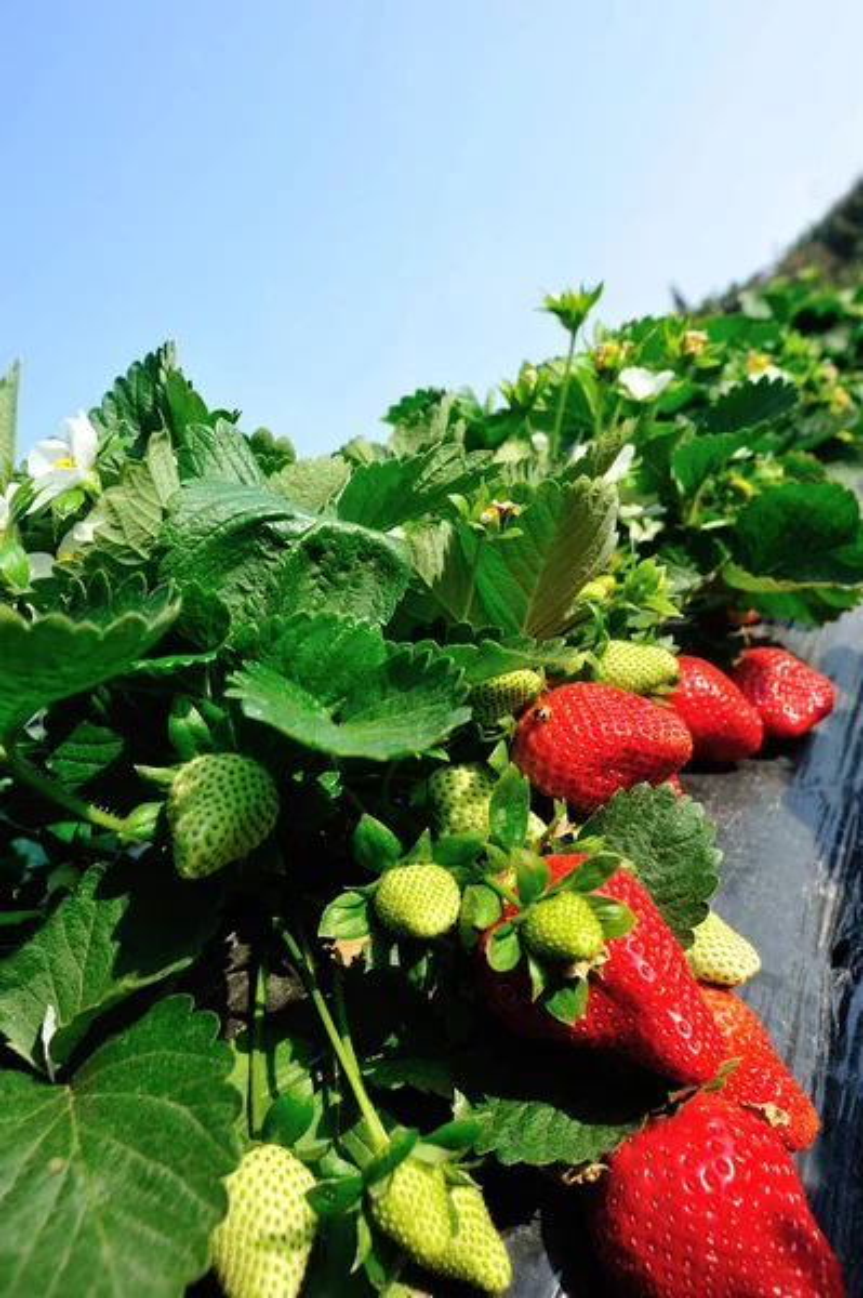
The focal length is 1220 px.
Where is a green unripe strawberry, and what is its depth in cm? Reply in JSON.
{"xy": [219, 812], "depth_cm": 21.0}
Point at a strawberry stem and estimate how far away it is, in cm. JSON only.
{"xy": [336, 1032], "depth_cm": 23.1}
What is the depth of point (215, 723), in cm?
23.5
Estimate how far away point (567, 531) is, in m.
0.265
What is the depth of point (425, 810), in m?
0.259
